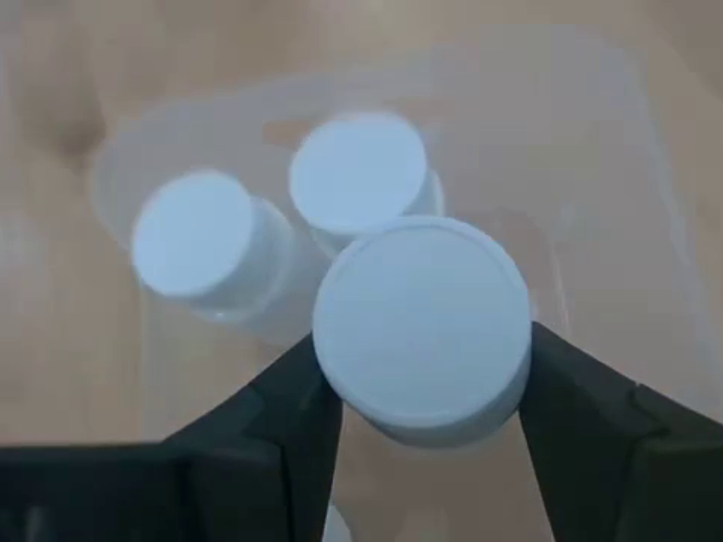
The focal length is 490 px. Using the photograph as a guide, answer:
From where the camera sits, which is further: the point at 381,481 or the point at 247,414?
the point at 381,481

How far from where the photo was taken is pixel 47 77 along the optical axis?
0.27m

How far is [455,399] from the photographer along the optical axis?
0.250 ft

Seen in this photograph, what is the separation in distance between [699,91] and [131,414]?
10.12 inches

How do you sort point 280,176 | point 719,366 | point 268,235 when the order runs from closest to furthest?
point 268,235 → point 719,366 → point 280,176

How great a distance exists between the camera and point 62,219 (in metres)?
0.24

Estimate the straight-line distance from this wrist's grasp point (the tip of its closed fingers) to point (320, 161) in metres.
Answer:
0.05

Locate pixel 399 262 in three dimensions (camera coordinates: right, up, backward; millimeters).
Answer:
(7, 1, -86)

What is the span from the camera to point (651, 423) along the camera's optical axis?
6.0cm

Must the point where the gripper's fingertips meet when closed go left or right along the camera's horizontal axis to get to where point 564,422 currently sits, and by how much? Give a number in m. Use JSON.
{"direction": "right", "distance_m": 0.018}

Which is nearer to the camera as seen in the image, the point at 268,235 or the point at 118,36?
the point at 268,235

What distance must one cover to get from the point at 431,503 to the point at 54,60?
0.978ft

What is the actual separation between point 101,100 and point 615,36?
0.25 m

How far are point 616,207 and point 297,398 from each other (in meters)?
0.15

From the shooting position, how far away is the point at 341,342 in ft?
0.27

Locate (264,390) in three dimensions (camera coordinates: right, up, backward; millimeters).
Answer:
(-14, -17, -71)

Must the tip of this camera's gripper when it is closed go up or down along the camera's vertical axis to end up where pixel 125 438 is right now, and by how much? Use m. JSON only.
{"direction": "down", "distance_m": 0.050}

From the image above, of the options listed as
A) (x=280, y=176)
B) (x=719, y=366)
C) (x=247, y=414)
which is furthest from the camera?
(x=280, y=176)

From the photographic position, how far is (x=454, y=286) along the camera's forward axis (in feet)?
0.27

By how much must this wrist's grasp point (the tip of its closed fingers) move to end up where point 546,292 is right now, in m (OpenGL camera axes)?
(0.051, 0.010, -0.064)

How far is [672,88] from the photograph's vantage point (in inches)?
7.08

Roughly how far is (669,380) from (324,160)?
0.13 meters

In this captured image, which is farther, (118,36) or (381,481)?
(118,36)

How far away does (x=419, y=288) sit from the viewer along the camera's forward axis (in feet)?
0.27

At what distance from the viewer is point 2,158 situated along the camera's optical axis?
0.871ft

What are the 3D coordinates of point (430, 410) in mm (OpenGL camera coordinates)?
(11, -22, -76)
